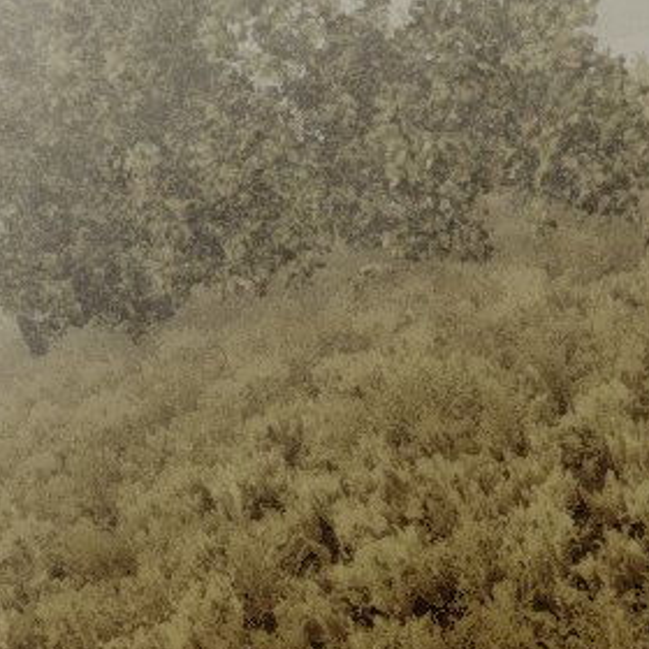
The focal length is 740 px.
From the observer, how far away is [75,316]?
11.0 m

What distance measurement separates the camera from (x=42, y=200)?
454 inches

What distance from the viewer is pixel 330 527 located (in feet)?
18.5

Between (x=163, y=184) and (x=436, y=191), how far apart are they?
3.55 m

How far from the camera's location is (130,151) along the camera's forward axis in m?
9.06

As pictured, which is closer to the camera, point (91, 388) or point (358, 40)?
point (358, 40)

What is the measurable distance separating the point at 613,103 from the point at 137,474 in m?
6.16

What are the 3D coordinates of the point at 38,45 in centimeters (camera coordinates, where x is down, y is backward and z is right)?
(-434, -1165, -436)

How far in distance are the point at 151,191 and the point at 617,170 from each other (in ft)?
18.5

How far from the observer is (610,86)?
747 centimetres

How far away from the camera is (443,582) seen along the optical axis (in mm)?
4385

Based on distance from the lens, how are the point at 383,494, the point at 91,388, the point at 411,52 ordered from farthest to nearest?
the point at 91,388 > the point at 411,52 > the point at 383,494

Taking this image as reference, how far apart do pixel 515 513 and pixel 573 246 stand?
4.32m

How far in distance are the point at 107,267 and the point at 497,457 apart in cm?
862

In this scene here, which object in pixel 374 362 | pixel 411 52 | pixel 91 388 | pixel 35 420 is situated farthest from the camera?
pixel 91 388

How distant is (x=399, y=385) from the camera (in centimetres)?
635

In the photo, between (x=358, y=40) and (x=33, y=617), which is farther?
(x=358, y=40)

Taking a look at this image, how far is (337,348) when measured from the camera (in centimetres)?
823

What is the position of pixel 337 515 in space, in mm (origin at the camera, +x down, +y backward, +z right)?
(1307, -5213, 111)

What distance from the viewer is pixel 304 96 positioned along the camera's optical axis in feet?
30.2

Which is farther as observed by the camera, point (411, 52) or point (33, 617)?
point (411, 52)

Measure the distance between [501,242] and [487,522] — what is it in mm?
5681

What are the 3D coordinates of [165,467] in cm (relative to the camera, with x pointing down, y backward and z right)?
(130, -714, -145)
